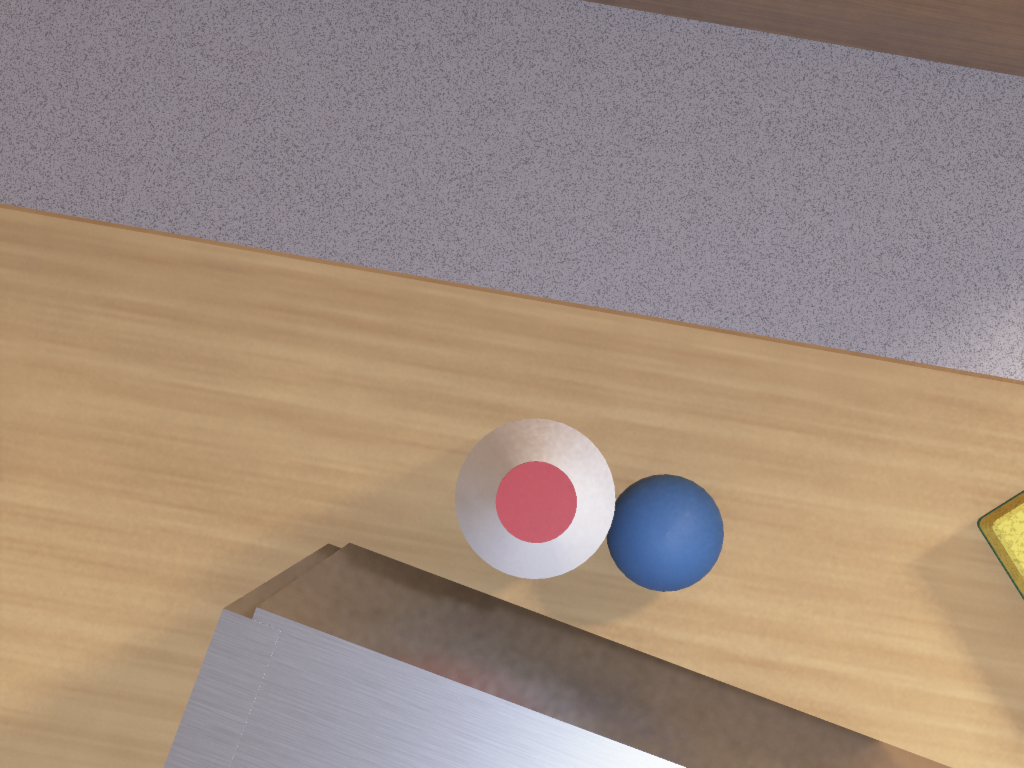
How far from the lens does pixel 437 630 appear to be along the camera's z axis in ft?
2.68

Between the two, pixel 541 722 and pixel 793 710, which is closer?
pixel 541 722

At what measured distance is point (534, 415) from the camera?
107.9 cm

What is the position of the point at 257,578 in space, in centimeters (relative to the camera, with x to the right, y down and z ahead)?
(-11.0, 8.4, 107.8)

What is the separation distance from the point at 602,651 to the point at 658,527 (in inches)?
2.52

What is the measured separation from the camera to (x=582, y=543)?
0.95 meters

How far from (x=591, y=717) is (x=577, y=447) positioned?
24.5cm

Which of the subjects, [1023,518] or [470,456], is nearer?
[470,456]

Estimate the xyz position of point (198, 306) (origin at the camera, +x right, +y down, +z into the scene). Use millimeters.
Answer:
(-136, -34, 1080)

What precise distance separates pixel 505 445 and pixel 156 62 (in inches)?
38.87

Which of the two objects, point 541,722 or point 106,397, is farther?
point 106,397

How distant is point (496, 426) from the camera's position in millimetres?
1079

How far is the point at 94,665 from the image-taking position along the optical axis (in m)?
1.08

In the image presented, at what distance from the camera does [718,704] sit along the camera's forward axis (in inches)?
37.19

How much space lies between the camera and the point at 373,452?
1.08m

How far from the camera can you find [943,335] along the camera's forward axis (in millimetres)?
1863

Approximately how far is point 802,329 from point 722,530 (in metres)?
0.83

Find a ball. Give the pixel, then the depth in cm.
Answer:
(665, 533), 102.9 cm
